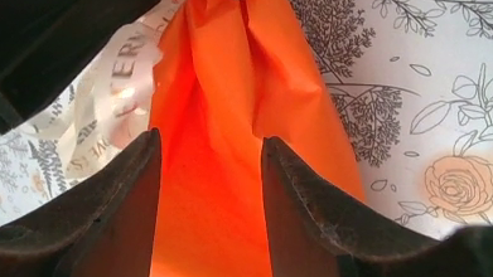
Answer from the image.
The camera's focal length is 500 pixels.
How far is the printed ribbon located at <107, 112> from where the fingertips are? About 6.5 cm.
